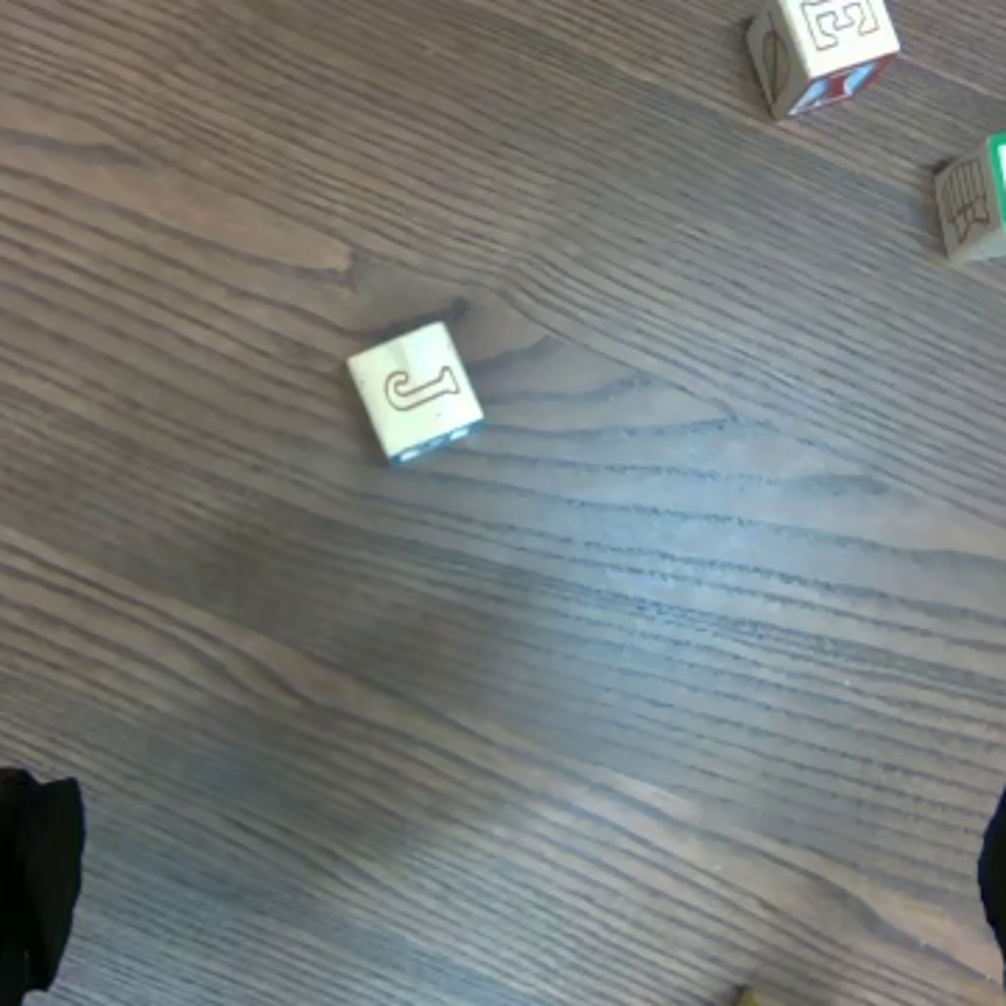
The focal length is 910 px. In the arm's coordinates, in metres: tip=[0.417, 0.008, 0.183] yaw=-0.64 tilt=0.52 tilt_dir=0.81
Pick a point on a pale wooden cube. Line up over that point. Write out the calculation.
Pale wooden cube: pixel (412, 378)
Spot straight below the gripper: (451, 651)
Gap right in the image ≈ -0.013 m
Gap up in the image ≈ 0.079 m
Image right, in the arm's axes = (cos(yaw), sin(yaw)) = (cos(-0.64), sin(-0.64)) = (0.802, -0.597)
Image up, in the arm's axes = (-sin(yaw), cos(yaw)) = (0.597, 0.802)
Move = gap right * image right + gap up * image up = -0.013 * (0.802, -0.597) + 0.079 * (0.597, 0.802) = (0.037, 0.071) m
Target = tip + move = (0.417, 0.008) + (0.037, 0.071) = (0.454, 0.079) m
Length of the move = sqrt(0.037^2 + 0.071^2) = 0.080 m
Lined up before the move (within 0.02 m)? 0.080 >= 0.02, so no
